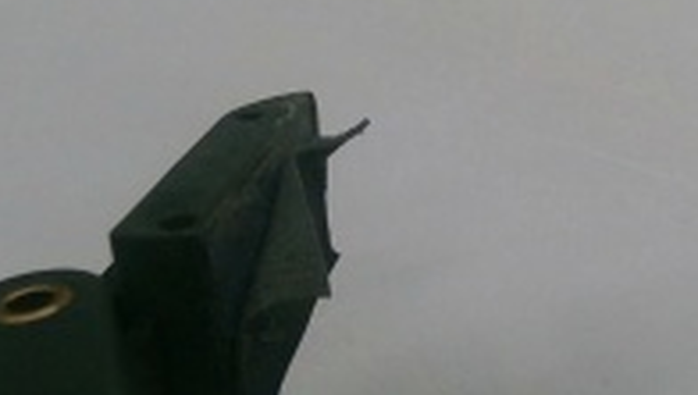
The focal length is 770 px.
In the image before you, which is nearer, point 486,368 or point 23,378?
point 23,378

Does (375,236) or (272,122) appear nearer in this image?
(272,122)

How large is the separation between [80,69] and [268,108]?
117mm

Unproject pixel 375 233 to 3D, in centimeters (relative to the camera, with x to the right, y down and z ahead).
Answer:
(0.7, 0.8, 17.1)

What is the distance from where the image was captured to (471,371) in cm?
14.8

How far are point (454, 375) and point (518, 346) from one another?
1.5 cm

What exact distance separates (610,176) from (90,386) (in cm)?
14.4

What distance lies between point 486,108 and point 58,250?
102 mm

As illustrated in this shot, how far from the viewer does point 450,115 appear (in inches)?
7.73

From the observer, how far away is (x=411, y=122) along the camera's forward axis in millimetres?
194

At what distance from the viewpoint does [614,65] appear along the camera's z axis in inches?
8.28

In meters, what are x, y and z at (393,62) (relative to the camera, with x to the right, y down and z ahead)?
(0.013, -0.036, 0.210)

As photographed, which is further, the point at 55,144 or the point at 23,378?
the point at 55,144

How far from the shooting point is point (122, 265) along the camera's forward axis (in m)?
0.08

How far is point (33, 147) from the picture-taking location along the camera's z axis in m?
0.19

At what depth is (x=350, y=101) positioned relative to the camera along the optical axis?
19.9cm

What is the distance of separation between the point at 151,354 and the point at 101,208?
0.332 feet

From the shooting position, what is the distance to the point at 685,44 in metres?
0.22

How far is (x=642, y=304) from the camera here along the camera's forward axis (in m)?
0.16

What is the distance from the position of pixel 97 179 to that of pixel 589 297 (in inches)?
4.31

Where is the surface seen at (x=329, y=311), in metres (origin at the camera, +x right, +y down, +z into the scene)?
(-0.003, 0.023, 0.158)

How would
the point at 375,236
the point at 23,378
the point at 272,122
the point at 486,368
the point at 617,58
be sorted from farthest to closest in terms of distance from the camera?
1. the point at 617,58
2. the point at 375,236
3. the point at 486,368
4. the point at 272,122
5. the point at 23,378

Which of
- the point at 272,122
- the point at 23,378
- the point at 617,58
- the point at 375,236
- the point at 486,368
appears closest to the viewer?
the point at 23,378
